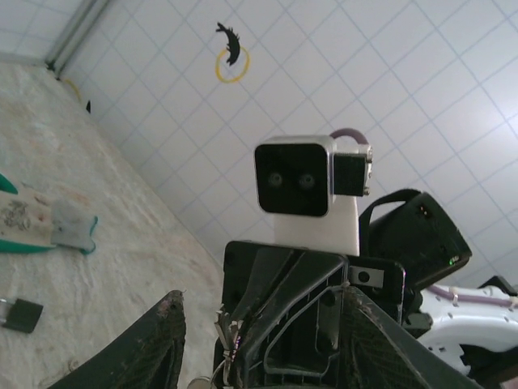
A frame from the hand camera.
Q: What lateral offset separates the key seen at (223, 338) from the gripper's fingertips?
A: left: 13 mm
